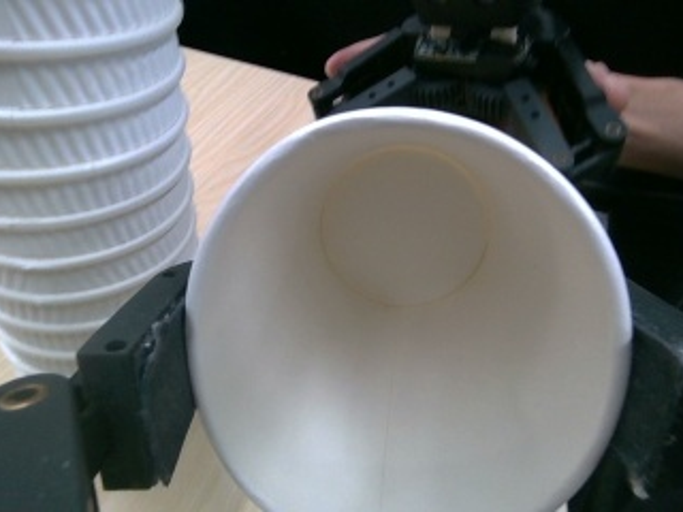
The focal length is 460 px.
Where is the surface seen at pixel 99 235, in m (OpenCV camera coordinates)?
(-0.071, -0.006, 0.134)

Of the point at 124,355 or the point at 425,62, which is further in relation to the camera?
the point at 425,62

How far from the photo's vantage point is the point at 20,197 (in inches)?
4.67

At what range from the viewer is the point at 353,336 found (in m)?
0.126

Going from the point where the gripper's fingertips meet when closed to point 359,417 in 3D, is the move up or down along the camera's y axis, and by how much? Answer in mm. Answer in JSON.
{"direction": "down", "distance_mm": 28}

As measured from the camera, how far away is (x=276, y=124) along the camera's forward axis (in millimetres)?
453

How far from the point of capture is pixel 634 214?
0.341m

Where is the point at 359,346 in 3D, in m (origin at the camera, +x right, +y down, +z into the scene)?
(0.005, 0.024, 0.124)

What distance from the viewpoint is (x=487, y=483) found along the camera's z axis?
8.5cm

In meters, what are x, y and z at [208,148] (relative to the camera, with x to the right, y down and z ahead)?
(-0.115, -0.093, 0.397)

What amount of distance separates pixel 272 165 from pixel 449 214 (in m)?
0.062

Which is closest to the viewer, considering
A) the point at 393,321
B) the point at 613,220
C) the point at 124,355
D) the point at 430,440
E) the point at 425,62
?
the point at 124,355

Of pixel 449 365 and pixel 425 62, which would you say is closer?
pixel 449 365

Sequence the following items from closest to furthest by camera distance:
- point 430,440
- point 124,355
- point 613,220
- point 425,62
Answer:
point 124,355 < point 430,440 < point 425,62 < point 613,220

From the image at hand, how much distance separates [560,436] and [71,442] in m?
0.073

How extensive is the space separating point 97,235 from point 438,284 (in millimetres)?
100

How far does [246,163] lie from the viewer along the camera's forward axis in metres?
0.390

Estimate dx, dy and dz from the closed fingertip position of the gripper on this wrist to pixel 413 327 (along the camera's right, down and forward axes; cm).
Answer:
(1.2, 1.3, 2.1)

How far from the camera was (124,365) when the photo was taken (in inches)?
2.49

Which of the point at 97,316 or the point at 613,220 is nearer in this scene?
the point at 97,316

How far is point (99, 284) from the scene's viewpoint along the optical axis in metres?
0.144

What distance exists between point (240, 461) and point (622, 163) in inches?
12.96

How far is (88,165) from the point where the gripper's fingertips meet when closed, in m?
0.081

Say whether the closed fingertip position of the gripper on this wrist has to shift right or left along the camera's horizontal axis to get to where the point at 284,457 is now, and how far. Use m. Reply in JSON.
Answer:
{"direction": "left", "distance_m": 0.019}

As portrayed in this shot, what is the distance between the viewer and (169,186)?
146 mm

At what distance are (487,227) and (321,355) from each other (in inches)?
2.04

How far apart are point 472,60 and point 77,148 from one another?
0.154 m
